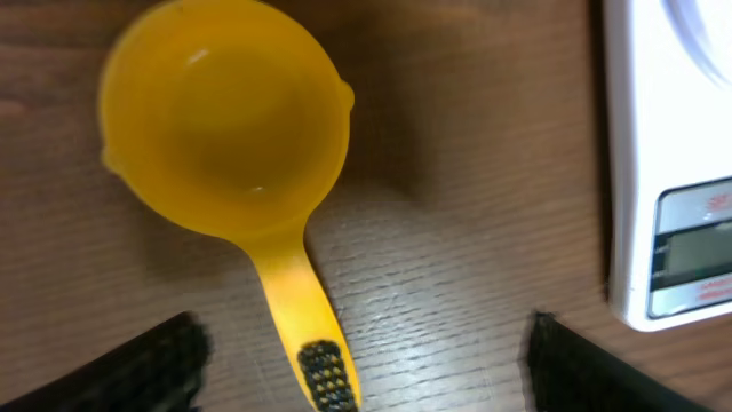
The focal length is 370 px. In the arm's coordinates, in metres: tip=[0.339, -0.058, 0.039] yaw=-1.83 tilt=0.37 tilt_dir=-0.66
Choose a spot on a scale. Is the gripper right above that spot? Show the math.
Scale: at (669, 172)
Going straight down, the gripper lands at: (346, 277)
Gap right in the image ≈ 0.114 m
Gap up in the image ≈ 0.043 m
Image right, in the arm's axes = (cos(yaw), sin(yaw)) = (cos(-1.83), sin(-1.83)) = (-0.256, -0.967)
Image up, in the arm's axes = (-sin(yaw), cos(yaw)) = (0.967, -0.256)
Move = gap right · image right + gap up · image up = 0.114 · (-0.256, -0.967) + 0.043 · (0.967, -0.256) = (0.012, -0.121) m
New position = tip + move = (0.339, -0.058) + (0.012, -0.121) = (0.351, -0.179) m
Distance to move = √(0.012² + (-0.121)²) = 0.122 m
Lined up (within 0.02 m)? 0.122 ≥ 0.02, so no
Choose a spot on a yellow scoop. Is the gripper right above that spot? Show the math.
Yellow scoop: at (223, 115)
Going straight down, the gripper lands at: (346, 277)
Gap right in the image ≈ -0.042 m
Gap up in the image ≈ 0.060 m
Image right, in the arm's axes = (cos(yaw), sin(yaw)) = (cos(-1.83), sin(-1.83)) = (-0.256, -0.967)
Image up, in the arm's axes = (-sin(yaw), cos(yaw)) = (0.967, -0.256)
Move = gap right · image right + gap up · image up = -0.042 · (-0.256, -0.967) + 0.060 · (0.967, -0.256) = (0.069, 0.025) m
New position = tip + move = (0.339, -0.058) + (0.069, 0.025) = (0.408, -0.033) m
Distance to move = √(0.069² + 0.025²) = 0.073 m
Lined up (within 0.02 m)? 0.073 ≥ 0.02, so no
